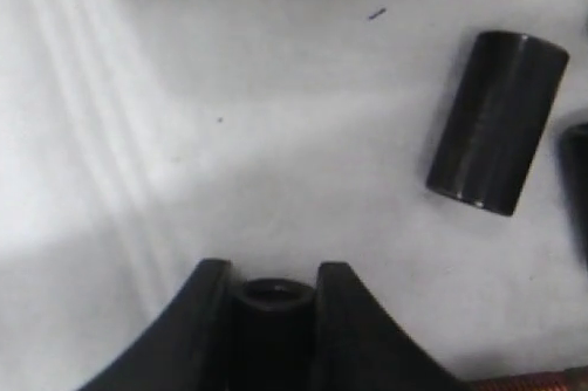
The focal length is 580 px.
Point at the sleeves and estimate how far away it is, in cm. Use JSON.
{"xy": [499, 122], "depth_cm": 11.0}
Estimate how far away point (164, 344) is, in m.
0.083
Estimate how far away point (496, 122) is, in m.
0.111
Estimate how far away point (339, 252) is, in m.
0.124
